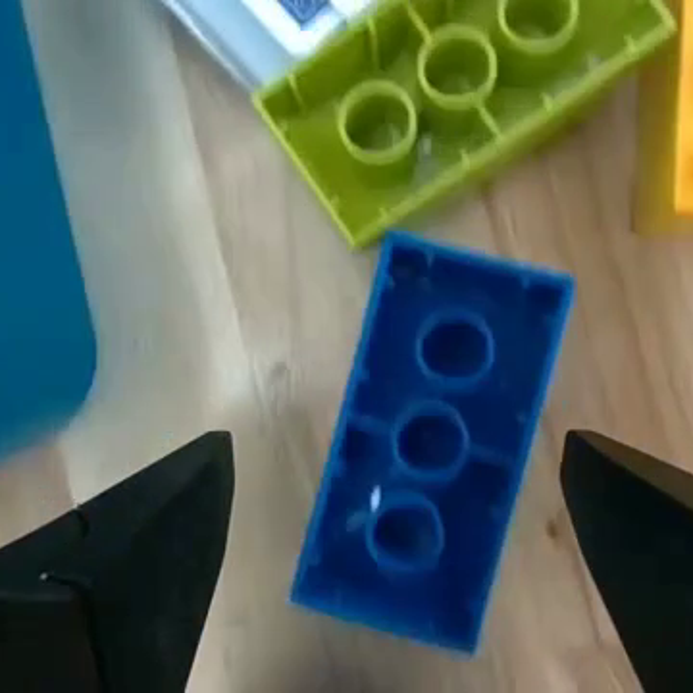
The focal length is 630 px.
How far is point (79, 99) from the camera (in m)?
0.131
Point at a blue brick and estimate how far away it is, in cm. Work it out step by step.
Position in the image: (468, 310)
Opposite edges: (382, 630), (482, 256)
Span in pixels = sqrt((482 - 382)^2 + (630 - 256)^2) = 387 px
Actual span ≈ 6.3 cm
Depth = focal length * actual span / span in pixels = 630 * 6.3 / 387 = 10.3 cm
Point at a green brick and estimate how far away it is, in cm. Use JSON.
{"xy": [430, 95], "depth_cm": 10.2}
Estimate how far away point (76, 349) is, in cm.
11.9
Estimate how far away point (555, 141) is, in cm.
12.3
